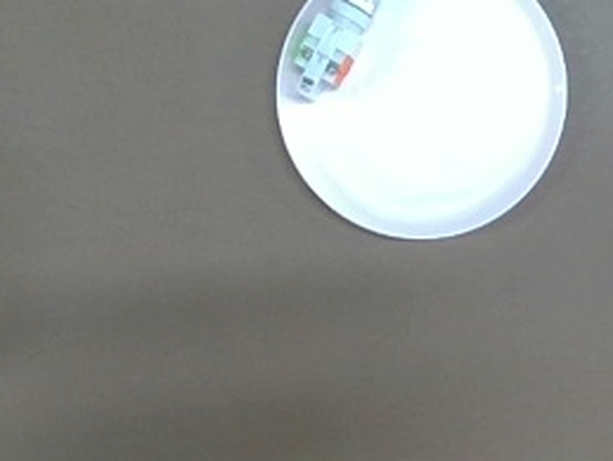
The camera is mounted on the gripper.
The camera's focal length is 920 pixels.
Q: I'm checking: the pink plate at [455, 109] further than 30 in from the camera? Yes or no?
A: No.
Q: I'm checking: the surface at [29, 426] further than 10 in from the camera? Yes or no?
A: Yes.
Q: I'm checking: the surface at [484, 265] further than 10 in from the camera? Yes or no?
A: Yes.
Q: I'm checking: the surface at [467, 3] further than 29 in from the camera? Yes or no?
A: No.
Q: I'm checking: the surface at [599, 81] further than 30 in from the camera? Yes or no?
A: No.
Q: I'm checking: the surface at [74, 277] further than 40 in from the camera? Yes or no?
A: No.
